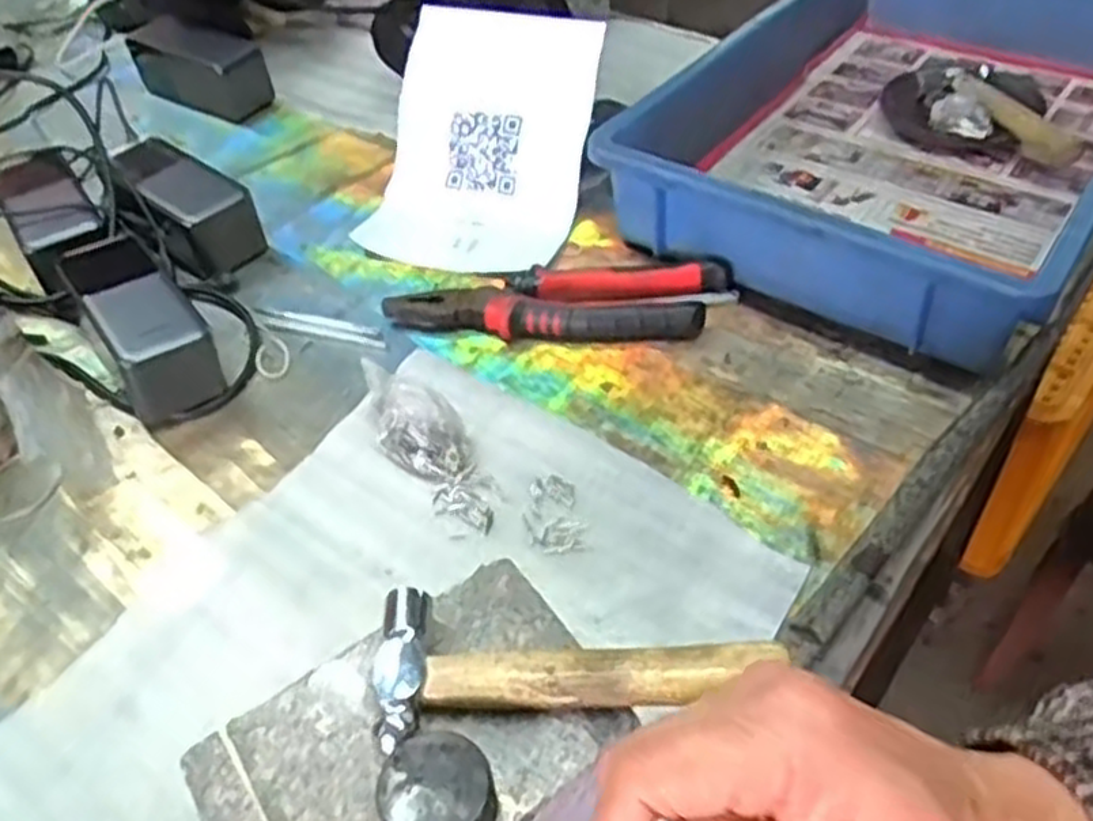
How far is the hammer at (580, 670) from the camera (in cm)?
35.5
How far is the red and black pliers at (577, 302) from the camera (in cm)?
59.8
